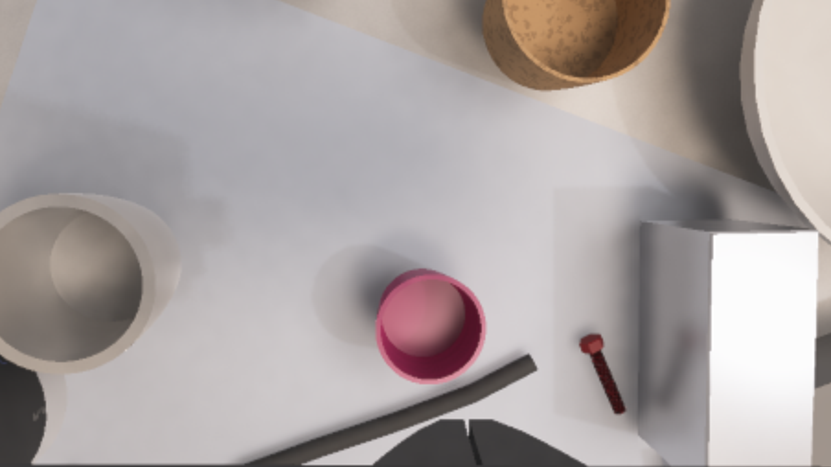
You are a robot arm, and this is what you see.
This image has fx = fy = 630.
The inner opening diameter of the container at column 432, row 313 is 3.2 centimeters.
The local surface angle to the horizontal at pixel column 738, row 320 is 0 degrees.
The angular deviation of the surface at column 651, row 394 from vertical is 0 degrees.
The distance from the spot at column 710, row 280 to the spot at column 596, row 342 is 5.1 centimeters.
